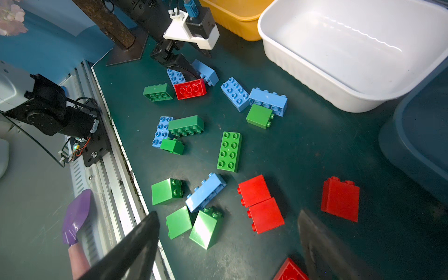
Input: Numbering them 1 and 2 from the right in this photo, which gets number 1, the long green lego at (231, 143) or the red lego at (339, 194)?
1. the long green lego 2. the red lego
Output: 2
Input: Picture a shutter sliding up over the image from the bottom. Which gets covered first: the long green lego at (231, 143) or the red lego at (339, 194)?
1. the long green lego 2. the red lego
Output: 2
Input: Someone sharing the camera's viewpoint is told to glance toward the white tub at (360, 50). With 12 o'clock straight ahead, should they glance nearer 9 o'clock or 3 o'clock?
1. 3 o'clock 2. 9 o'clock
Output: 1
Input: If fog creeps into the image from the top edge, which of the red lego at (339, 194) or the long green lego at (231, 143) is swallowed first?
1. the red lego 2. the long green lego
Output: 2
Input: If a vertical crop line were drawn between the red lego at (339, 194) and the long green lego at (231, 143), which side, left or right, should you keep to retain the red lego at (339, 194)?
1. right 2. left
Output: 1
